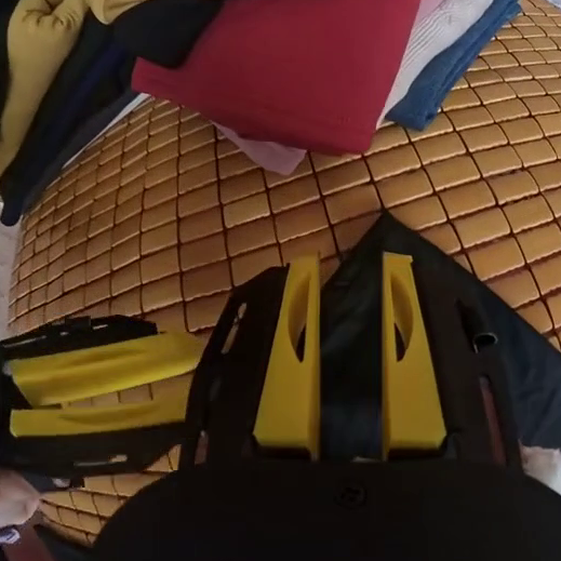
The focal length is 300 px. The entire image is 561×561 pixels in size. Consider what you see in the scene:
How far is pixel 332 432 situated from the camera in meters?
0.192

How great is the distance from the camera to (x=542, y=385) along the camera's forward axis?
147 mm

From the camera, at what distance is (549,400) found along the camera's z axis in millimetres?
143

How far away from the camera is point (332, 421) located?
19.4 cm

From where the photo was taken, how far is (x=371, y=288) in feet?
0.682

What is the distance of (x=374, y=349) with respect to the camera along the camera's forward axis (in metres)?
0.198

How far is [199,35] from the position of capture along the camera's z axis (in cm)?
19.6

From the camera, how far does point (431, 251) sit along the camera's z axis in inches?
7.93
